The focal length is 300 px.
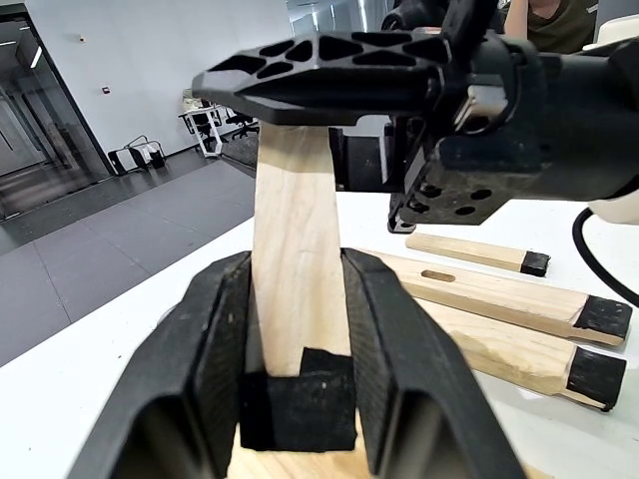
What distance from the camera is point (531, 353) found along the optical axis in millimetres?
227

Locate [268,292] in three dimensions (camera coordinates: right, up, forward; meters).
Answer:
(-0.014, -0.012, 0.090)

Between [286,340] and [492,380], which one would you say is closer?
[286,340]

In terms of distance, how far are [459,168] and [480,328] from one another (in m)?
0.206

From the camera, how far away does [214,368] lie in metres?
0.061

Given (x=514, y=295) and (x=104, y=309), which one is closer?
(x=514, y=295)

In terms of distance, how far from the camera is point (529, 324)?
0.259 metres

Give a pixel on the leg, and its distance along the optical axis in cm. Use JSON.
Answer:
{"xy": [296, 250], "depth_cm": 9.6}

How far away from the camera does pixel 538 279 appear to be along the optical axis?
0.992 feet

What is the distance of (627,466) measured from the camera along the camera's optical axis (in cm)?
16.2

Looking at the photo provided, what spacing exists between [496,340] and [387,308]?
22.6cm

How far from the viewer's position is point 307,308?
0.287 ft

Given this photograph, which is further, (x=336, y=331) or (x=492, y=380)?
(x=492, y=380)

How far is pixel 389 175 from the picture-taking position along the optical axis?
0.148m

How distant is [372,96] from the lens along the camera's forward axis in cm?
9.9

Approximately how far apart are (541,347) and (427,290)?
4.26 inches

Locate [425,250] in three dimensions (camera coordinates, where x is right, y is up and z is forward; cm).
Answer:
(14.2, 0.3, 39.3)

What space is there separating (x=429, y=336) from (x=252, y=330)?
4.7cm
